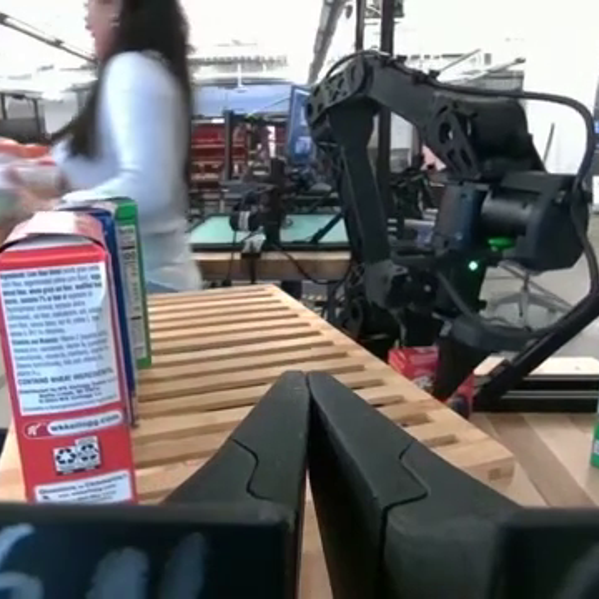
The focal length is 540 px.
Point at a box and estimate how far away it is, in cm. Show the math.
Position in the image: (52, 280)
Endpoints: (5, 367), (122, 353)
Apparent size = √((122 − 5)² + (367 − 353)²) = 118 px
True size ≈ 4.1 cm
Distance from the camera = focal length × true size ÷ apparent size = 540 × 4.1 ÷ 118 = 18.8 cm
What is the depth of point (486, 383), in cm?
65.8
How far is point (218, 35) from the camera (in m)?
4.870
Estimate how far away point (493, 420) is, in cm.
64.2
